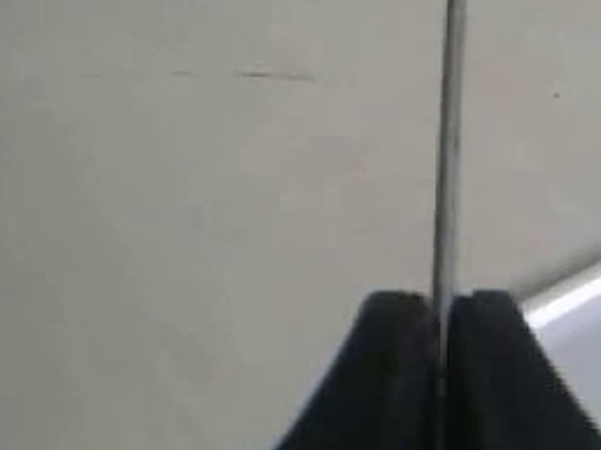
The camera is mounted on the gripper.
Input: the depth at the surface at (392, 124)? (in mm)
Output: Estimated at 570 mm.
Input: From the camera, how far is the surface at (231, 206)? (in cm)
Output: Looks like 56.2 cm.
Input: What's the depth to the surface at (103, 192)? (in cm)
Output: Its depth is about 59.6 cm.
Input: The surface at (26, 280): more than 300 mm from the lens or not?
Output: yes
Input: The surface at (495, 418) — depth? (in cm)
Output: Roughly 9.1 cm.
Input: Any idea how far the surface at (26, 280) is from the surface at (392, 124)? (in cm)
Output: It comes to 18.6 cm.
